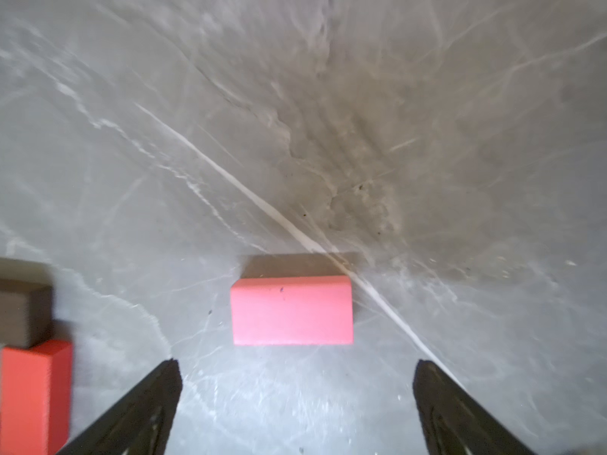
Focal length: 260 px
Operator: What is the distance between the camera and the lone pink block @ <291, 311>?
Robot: I'd estimate 124 millimetres.
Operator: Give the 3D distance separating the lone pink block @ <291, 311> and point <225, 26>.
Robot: Close to 141 millimetres.
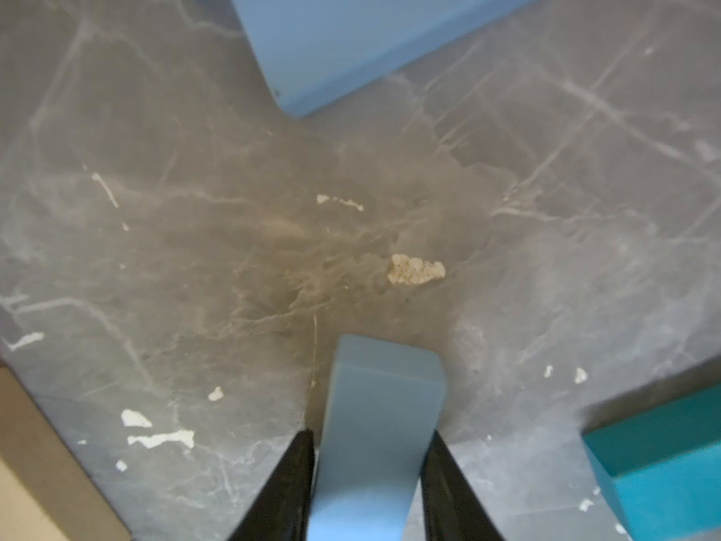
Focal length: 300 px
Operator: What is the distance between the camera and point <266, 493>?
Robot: I'd estimate 67 millimetres.
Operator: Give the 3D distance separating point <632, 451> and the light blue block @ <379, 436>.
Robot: Close to 71 millimetres.
